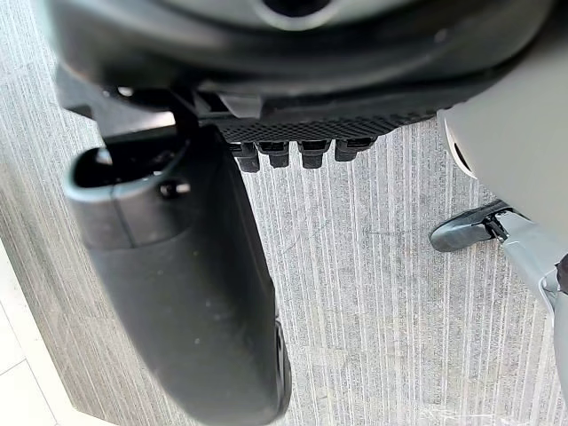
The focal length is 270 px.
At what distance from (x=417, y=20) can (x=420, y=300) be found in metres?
0.763

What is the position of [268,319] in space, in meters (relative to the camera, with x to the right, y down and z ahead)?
(-0.006, 0.028, 0.072)

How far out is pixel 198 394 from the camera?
64mm

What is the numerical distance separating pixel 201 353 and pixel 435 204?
665 millimetres

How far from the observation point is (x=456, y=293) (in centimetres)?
65.9

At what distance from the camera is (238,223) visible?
6.6 centimetres

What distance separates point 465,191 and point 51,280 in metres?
1.633

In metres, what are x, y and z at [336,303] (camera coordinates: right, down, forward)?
(0.134, 0.254, 0.779)

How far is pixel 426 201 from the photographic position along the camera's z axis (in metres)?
0.626

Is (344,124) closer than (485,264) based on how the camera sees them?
Yes

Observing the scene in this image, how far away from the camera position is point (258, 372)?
0.067 m

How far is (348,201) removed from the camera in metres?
0.685

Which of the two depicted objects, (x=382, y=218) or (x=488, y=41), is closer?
(x=488, y=41)

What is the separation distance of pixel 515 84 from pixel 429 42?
50mm

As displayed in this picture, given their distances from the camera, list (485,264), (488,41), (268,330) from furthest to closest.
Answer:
(485,264) → (268,330) → (488,41)

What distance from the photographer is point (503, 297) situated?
0.629 m

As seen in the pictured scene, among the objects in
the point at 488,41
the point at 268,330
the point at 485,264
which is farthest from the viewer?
the point at 485,264

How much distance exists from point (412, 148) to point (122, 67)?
0.651 meters

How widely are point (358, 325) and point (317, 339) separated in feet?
0.472

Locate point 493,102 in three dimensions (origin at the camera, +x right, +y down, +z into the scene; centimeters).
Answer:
(6.5, -3.6, 8.6)

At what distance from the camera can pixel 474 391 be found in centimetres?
71.0

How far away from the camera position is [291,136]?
95 mm

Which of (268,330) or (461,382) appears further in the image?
(461,382)
